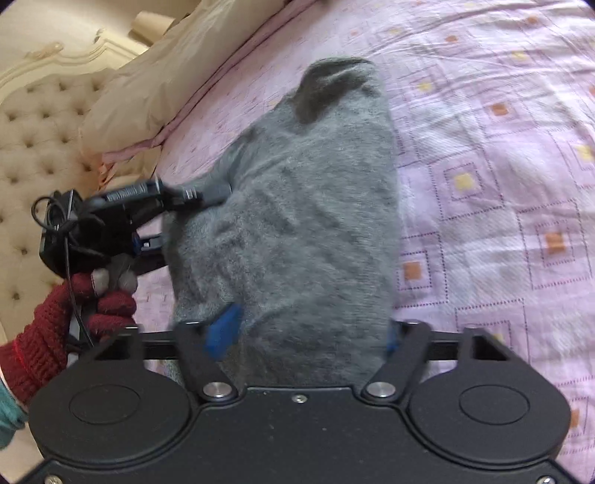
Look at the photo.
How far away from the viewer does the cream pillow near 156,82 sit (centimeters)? 56.8 centimetres
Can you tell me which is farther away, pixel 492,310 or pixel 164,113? Pixel 164,113
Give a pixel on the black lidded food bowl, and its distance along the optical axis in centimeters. Not in the image
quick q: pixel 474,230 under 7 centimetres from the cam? Nope
